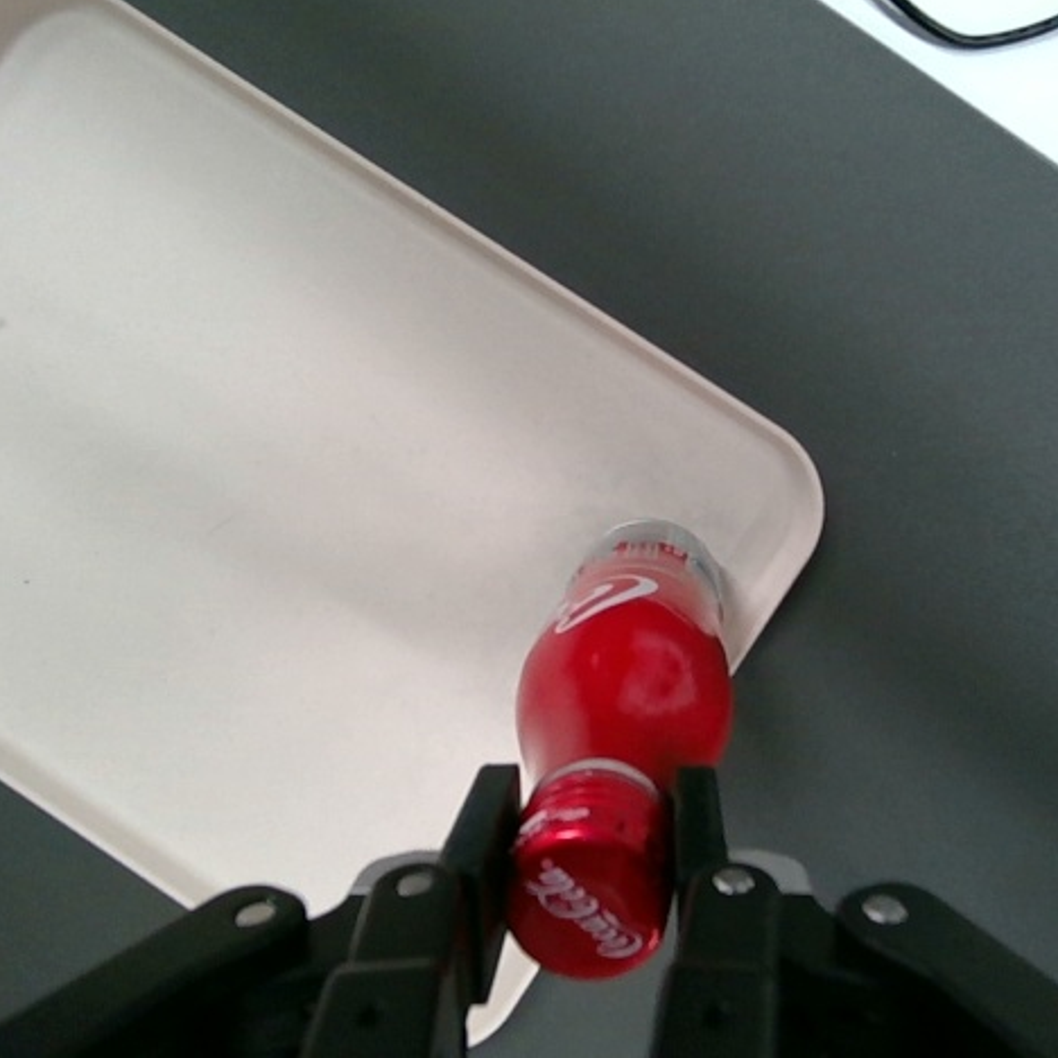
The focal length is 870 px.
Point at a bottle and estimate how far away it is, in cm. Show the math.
Location: (625, 701)
Opposite edges: (520, 744), (719, 754)
Apparent size = sqrt((719 - 520)^2 + (754 - 744)^2) = 199 px
Actual size: about 4.1 cm
Distance = focal length * actual size / apparent size = 870 * 4.1 / 199 = 17.9 cm
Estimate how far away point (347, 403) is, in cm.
33.3
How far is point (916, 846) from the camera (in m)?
0.328
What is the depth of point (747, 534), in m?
0.331
